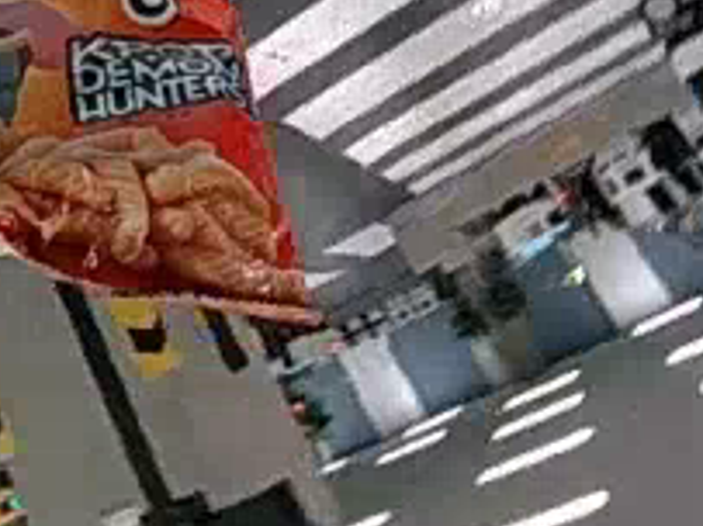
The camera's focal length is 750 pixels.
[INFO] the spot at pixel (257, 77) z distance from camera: 2581 mm
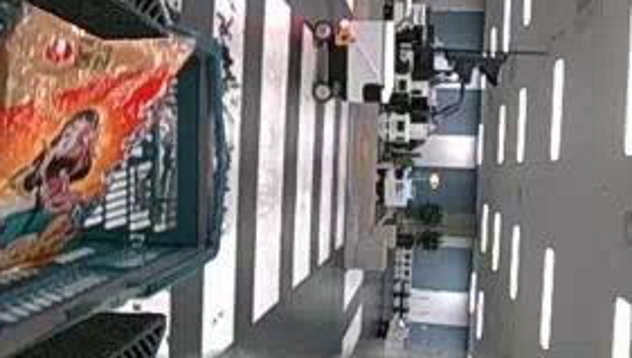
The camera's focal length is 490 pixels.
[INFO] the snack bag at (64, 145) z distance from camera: 302 mm
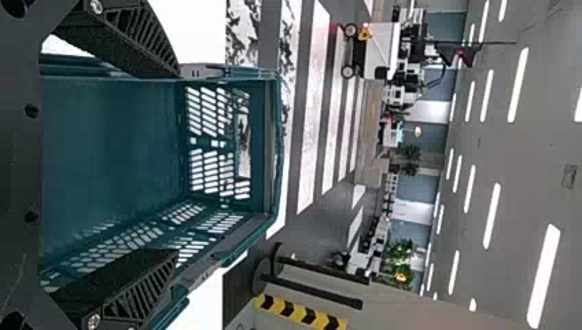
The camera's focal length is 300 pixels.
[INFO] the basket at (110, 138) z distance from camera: 335 mm
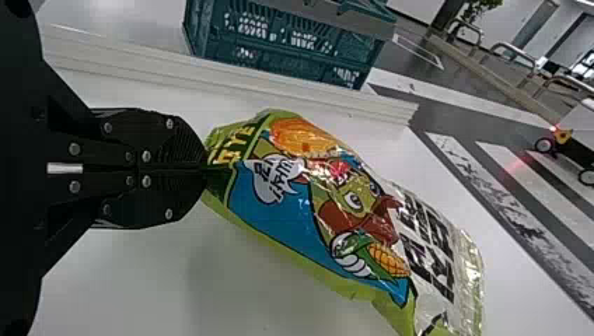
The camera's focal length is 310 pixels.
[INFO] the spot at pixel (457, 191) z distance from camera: 472 mm
